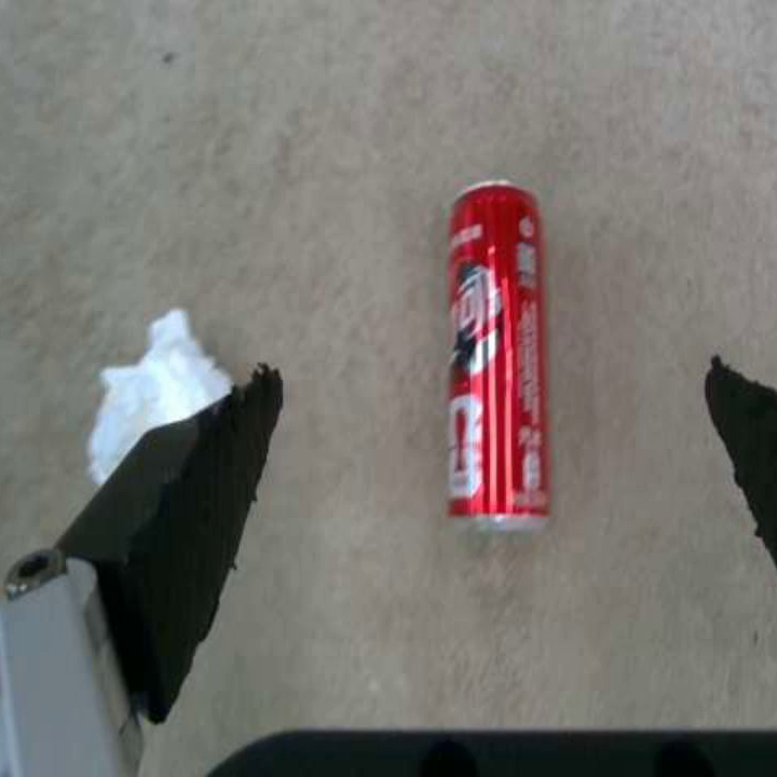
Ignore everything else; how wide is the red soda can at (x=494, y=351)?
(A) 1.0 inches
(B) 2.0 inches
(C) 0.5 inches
B
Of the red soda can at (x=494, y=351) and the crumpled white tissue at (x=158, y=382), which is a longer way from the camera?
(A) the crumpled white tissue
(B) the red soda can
A
